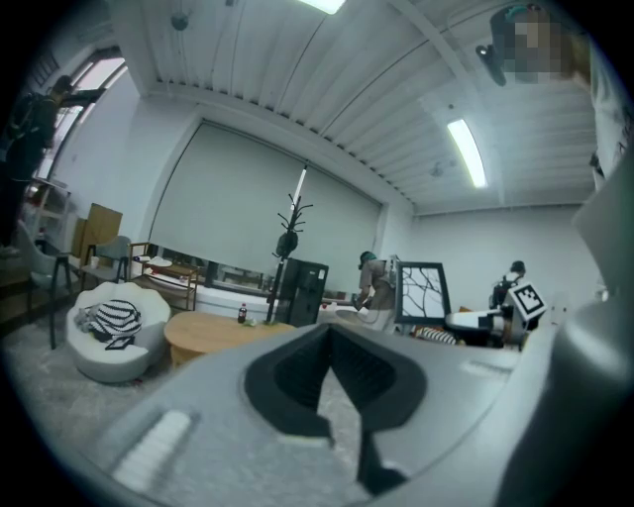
**Could you estimate how far pixel (325,266) is from the camera?**
171 cm from the camera.

**Estimate how far from the lens pixel (345,201) is.**
It's about 251 cm away.

**Please tell me whether pixel (396,178) or pixel (210,314) is farther from the camera.**
I think pixel (396,178).

**Looking at this photo, would you say pixel (453,244) is nearer to the camera than pixel (248,293)?**
No

**What's the distance to pixel (292,267) from the camera position?**
It's about 165 cm away.

**Based on this photo, what's the distance between pixel (210,314) and pixel (345,201)?**
Roughly 242 cm.

